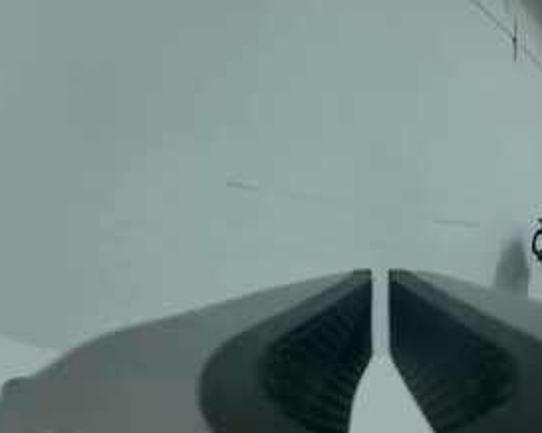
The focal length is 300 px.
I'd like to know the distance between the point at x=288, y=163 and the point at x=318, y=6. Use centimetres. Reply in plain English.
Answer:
Best guess: 47 cm.
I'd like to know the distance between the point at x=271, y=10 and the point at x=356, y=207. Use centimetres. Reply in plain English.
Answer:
About 61 cm, straight-line.
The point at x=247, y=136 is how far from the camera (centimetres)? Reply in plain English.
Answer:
Close to 74 cm.
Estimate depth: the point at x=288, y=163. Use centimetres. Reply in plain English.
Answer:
Around 78 cm.
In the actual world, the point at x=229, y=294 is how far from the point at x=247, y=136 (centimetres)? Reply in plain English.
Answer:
Best guess: 38 cm.
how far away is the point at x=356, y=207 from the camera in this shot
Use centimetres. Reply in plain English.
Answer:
The point at x=356, y=207 sits about 86 cm away.
